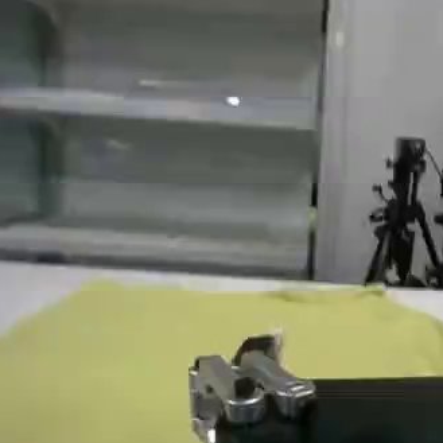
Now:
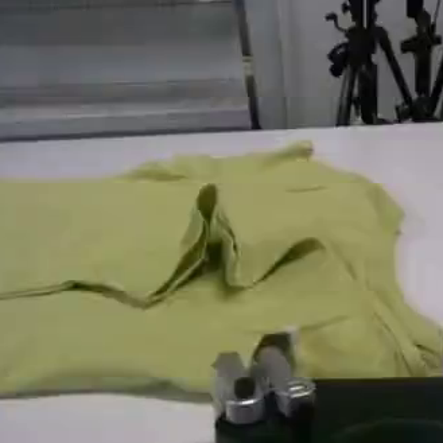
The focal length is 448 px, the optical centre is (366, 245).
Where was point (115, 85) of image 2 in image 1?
[183, 220]
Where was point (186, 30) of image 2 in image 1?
[253, 183]
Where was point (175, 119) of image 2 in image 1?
[238, 257]
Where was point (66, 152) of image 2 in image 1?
[178, 285]
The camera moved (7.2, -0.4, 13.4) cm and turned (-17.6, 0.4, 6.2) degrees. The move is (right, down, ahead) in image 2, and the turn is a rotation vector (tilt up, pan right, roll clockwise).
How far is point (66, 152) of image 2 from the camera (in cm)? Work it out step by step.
Match in image 1: (178, 285)
Lens distortion: small
Corrected for the turn = (178, 285) rotated by (17.6, -0.4, -6.2) degrees = (170, 167)
Shift in x = 170 - 66 = 104 px
Pixels from centre = 170 - 366 = -196 px
Depth = (focal length · move right - pixels from centre · move ahead) / shift = (448 · 7.2 - (-196) · 13.4) / 104 = (3225.6 - (-2626.4)) / 104 = 5852 / 104 = 56.3 cm
